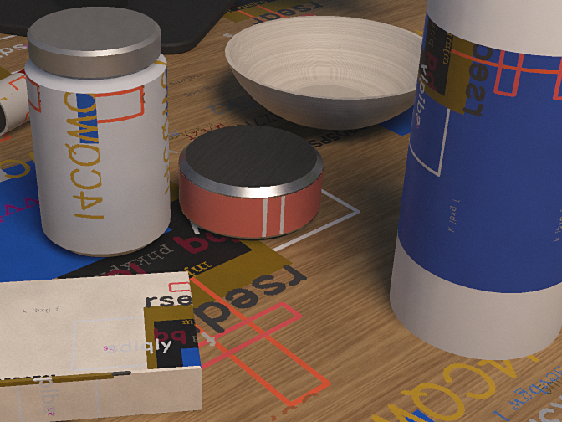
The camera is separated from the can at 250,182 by 51.2 cm.
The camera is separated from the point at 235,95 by 69.3 cm.
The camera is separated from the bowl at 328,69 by 71.6 cm.
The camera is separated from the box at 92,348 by 40.0 cm.
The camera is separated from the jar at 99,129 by 45.7 cm.
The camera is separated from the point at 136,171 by 47.8 cm.
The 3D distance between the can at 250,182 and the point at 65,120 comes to 11.0 cm.
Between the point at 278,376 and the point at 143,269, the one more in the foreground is the point at 278,376.
